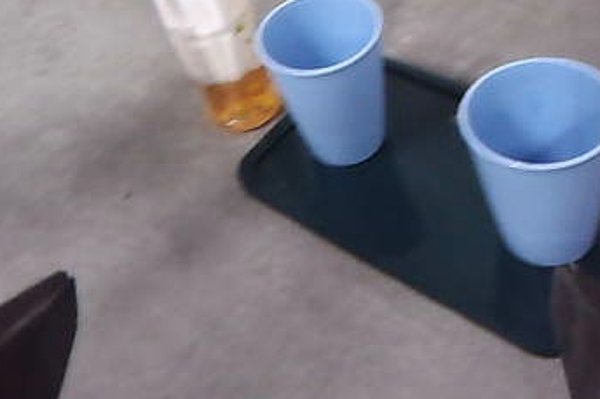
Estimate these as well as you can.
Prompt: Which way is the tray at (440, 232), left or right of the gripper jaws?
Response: Right

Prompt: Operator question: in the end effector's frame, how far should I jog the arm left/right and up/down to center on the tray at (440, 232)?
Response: Right: 8.1 centimeters and down: 18.7 centimeters

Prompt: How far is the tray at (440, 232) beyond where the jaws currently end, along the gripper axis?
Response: 33.7 centimeters

